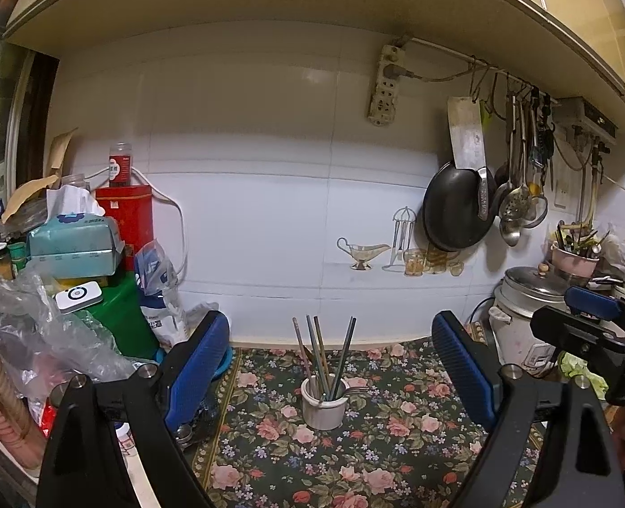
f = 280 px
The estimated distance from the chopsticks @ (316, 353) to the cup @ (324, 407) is 115 mm.
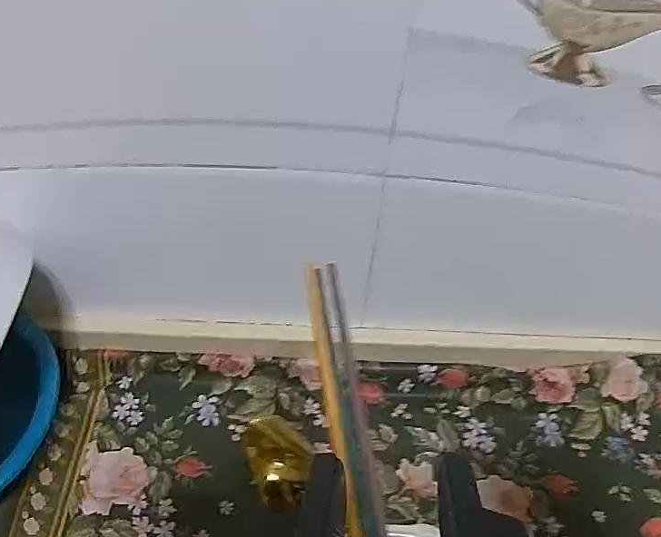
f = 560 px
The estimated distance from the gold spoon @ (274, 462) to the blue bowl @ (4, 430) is 262 mm.
